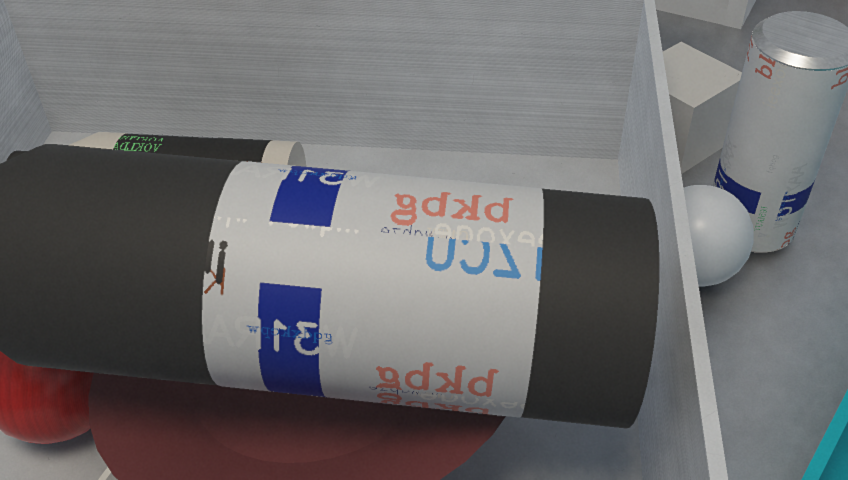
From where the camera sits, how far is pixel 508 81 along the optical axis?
0.572 m

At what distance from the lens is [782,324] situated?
50.3cm

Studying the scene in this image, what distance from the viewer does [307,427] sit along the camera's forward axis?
15.42 inches

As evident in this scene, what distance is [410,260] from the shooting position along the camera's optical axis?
31.5 cm

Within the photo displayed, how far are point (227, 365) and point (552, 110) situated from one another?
0.322 m

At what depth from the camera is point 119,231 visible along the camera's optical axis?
0.321 meters

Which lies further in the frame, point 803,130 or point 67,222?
point 803,130

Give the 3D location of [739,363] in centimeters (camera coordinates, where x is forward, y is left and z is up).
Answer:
(48.4, -16.6, -6.5)

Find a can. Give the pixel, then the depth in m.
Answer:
(783, 120), 0.475 m

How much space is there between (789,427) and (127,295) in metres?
0.323

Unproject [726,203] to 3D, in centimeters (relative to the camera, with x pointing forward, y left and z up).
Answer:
(49.3, -16.2, 2.0)

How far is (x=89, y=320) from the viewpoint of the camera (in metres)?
0.324

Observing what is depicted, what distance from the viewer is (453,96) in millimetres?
584

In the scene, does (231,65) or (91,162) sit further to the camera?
(231,65)

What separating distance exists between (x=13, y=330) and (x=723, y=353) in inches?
13.65

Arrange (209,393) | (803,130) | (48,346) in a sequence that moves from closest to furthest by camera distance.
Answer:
(48,346) < (209,393) < (803,130)

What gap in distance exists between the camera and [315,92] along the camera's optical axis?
59.3 centimetres

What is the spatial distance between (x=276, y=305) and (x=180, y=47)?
0.317m
